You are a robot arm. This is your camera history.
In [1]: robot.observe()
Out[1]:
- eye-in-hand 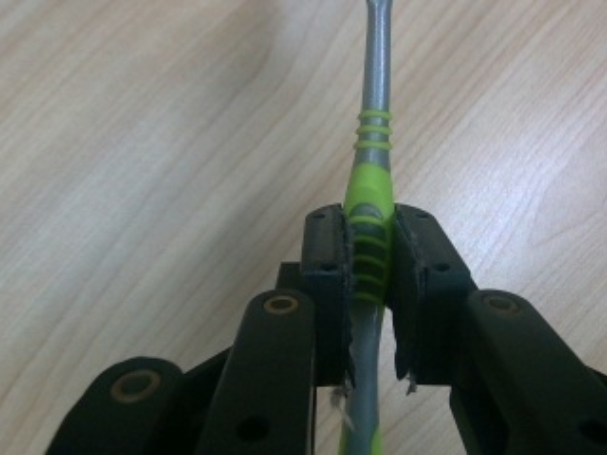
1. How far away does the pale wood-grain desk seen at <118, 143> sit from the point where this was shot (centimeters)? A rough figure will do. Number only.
16
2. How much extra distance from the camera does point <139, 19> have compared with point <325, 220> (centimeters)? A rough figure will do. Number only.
6
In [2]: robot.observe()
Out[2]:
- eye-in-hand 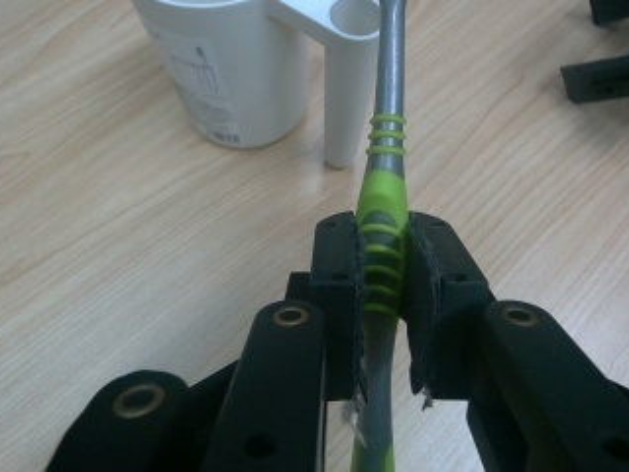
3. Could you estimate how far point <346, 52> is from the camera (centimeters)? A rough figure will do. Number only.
16
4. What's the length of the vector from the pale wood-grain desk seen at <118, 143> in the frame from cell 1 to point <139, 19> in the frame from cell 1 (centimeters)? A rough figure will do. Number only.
5
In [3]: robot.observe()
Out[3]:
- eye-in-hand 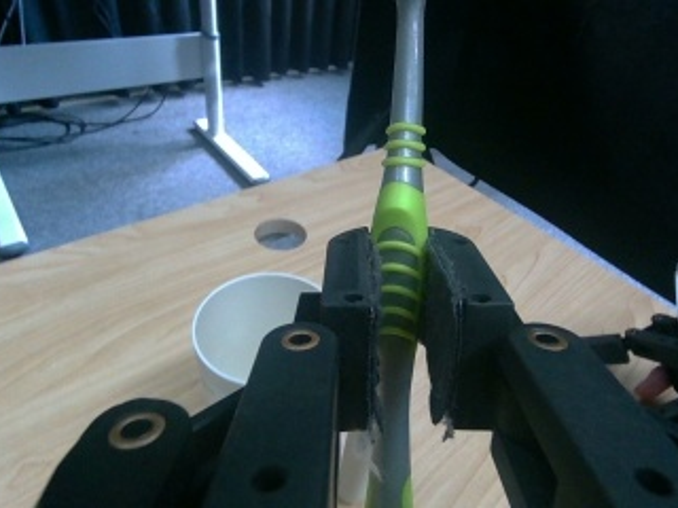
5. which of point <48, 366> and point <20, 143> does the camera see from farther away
point <20, 143>
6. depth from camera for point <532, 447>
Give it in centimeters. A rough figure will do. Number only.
7
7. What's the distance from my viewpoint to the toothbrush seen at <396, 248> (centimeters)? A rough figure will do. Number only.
10
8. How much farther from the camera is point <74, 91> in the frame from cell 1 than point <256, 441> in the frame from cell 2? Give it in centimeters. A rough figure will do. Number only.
11
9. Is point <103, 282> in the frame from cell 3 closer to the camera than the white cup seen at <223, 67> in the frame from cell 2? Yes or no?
no
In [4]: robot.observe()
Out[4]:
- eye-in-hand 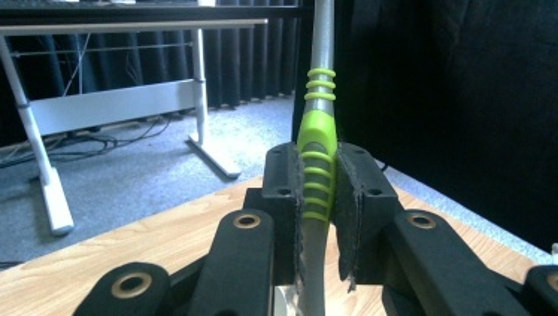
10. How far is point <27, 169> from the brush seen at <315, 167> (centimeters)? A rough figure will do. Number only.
202
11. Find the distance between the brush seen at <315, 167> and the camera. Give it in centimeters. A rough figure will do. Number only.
10
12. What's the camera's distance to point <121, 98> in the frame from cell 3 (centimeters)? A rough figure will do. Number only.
211
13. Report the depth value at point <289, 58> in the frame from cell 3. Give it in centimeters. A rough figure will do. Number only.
254
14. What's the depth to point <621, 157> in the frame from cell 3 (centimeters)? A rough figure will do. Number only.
112
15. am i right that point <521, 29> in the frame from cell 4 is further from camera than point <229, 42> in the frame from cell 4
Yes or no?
no
